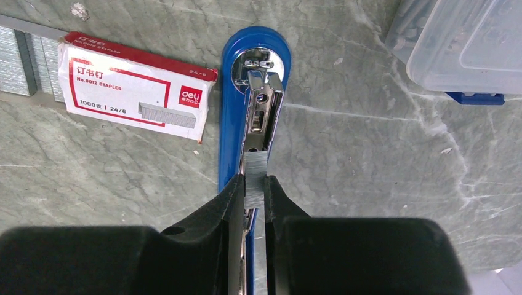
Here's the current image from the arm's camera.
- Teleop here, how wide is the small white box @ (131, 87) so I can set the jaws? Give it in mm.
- 38 millimetres
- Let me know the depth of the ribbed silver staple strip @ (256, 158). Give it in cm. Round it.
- 14 centimetres
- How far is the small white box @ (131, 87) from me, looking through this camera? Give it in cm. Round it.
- 12 centimetres
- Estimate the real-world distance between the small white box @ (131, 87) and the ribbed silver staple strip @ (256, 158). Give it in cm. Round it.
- 7 centimetres
